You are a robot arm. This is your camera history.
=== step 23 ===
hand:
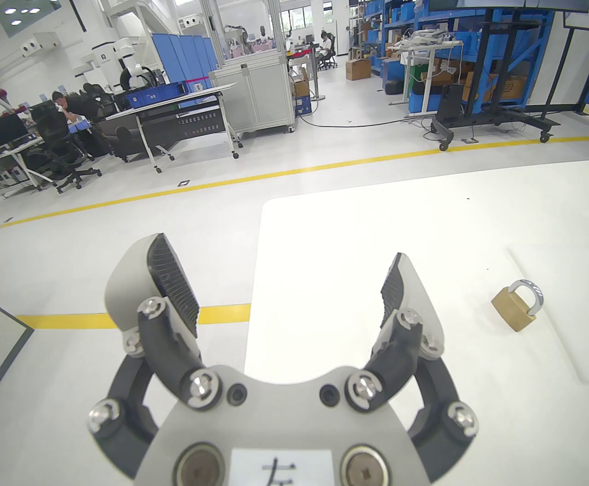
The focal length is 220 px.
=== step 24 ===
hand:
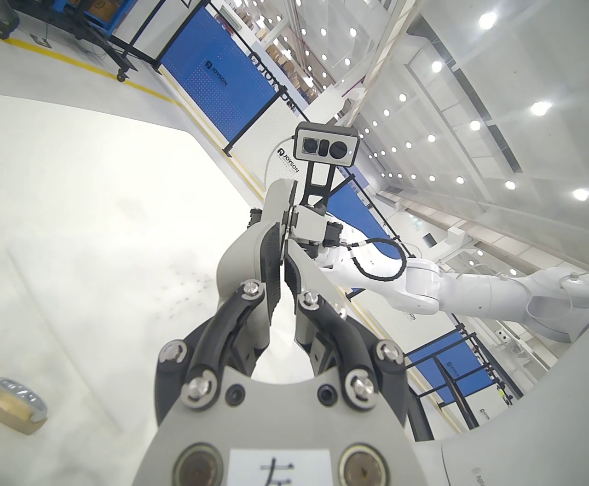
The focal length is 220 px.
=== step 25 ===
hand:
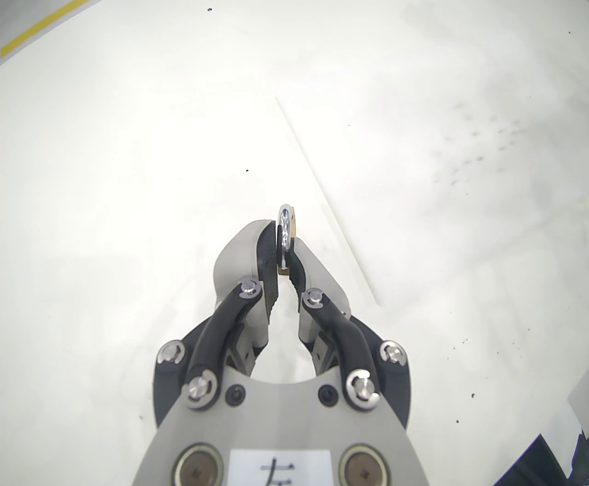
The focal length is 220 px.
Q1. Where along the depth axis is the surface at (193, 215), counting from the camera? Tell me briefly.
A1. 0.17 meters or so.

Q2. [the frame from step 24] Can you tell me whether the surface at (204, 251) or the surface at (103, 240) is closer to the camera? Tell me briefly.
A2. Closer: the surface at (103, 240)

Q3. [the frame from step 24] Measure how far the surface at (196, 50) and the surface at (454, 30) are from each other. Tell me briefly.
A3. Somewhere around 3.87 meters.

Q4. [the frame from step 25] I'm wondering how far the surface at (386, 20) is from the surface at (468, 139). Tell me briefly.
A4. I'd say 0.14 meters.

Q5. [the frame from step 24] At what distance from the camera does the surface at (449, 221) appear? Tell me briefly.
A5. Estimated at 5.66 meters.

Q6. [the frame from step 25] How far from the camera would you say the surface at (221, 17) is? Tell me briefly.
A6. Close to 0.19 meters.

